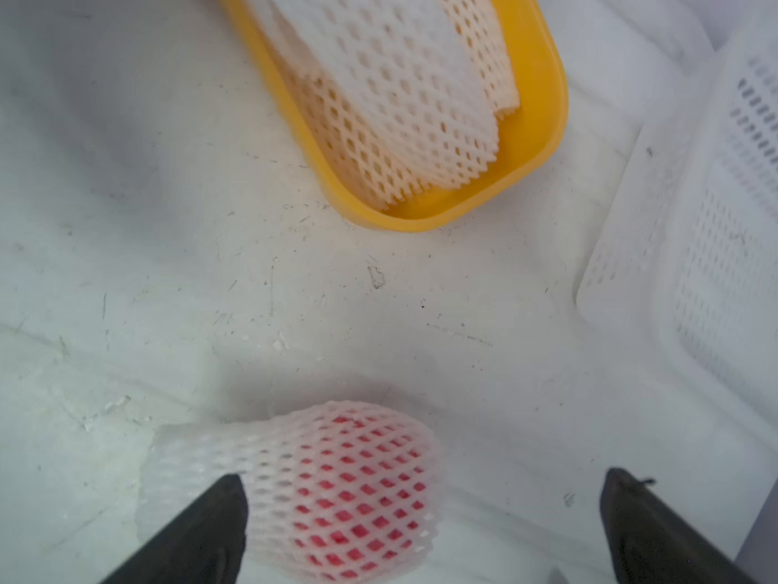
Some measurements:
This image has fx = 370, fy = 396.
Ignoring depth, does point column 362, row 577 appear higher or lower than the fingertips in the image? lower
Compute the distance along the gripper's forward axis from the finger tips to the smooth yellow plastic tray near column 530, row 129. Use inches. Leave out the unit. 7.5
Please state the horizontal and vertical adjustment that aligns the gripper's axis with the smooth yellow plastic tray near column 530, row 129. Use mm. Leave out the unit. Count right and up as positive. (+69, +62)
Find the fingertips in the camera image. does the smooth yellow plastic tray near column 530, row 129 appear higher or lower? higher
